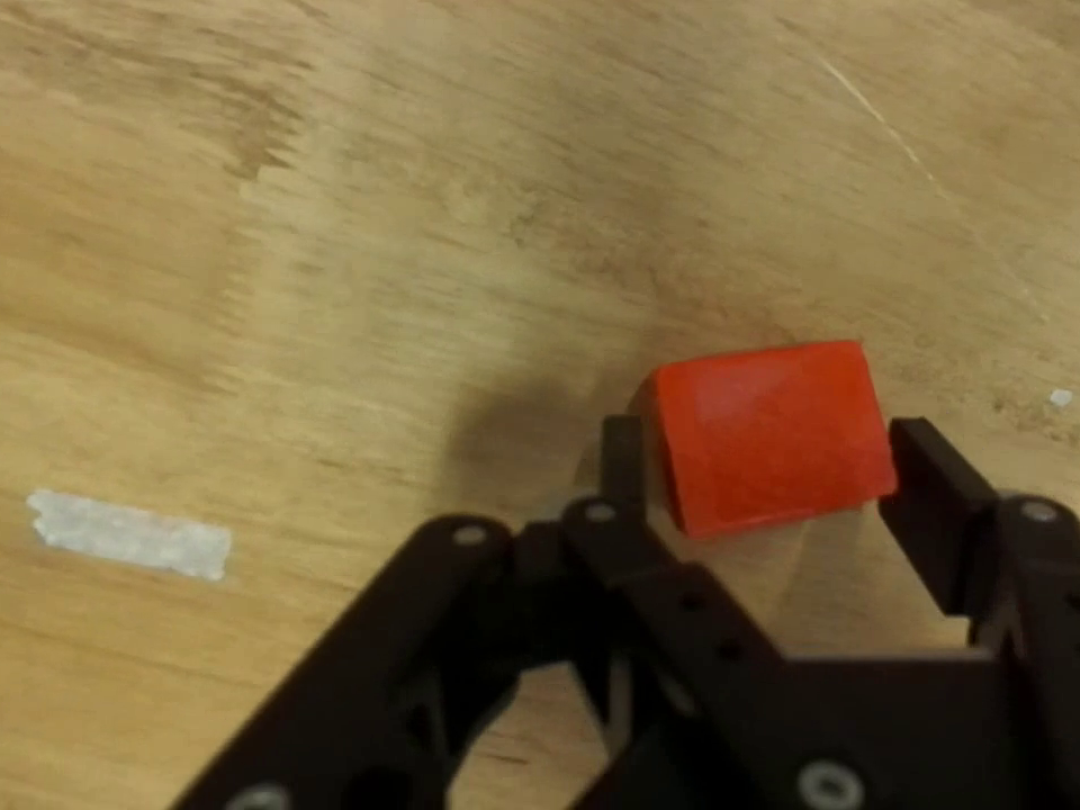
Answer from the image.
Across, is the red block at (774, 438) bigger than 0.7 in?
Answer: yes
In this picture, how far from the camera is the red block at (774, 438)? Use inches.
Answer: 6.0
